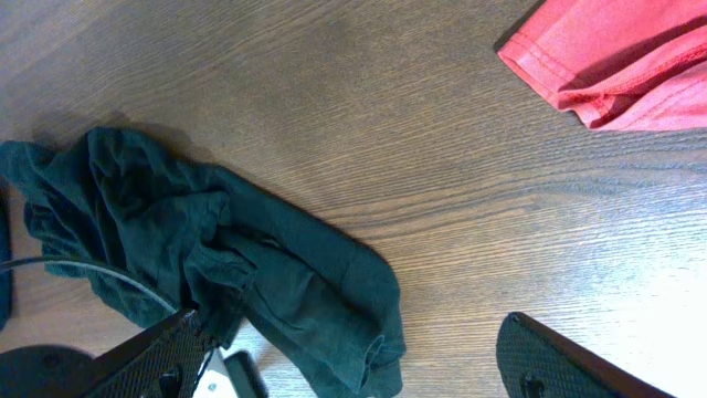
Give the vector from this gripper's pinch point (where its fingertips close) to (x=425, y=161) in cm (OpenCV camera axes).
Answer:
(5.4, -6.1, 16.2)

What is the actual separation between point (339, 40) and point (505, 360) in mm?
242

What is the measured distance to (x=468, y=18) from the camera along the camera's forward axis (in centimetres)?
23.4

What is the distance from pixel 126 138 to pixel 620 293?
1.404ft

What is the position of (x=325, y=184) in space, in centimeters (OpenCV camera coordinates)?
(-2.0, -1.1, 28.8)

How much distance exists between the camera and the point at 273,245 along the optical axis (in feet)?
1.011

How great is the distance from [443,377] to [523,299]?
8.8cm

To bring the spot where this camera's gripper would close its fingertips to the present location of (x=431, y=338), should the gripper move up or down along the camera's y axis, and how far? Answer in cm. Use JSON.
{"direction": "down", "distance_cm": 7.2}

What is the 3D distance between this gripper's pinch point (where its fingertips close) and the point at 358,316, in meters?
0.192

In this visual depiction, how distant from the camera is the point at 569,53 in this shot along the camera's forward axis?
213mm

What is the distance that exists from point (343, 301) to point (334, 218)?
2.61 inches

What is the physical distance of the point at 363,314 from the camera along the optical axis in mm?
281

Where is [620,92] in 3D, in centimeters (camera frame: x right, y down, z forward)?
(15.5, -6.1, 20.3)

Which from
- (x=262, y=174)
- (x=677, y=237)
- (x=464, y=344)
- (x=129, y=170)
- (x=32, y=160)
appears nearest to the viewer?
(x=677, y=237)

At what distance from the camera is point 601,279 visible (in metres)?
0.226

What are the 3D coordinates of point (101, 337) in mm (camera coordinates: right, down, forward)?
(-297, 166, 423)

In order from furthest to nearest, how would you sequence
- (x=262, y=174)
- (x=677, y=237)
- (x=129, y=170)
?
(x=129, y=170)
(x=262, y=174)
(x=677, y=237)

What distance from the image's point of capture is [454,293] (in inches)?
10.30

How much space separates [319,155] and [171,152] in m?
0.158

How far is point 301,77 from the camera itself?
283 mm

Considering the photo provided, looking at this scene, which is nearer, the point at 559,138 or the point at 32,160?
the point at 559,138

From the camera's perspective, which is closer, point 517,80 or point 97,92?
point 517,80

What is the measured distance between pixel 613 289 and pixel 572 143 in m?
0.096

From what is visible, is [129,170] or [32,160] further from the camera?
[32,160]

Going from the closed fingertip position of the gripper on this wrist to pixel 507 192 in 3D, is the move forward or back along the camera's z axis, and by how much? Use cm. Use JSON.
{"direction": "forward", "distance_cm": 14.5}

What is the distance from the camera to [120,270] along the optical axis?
1.193 ft

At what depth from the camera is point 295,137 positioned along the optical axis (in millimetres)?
292
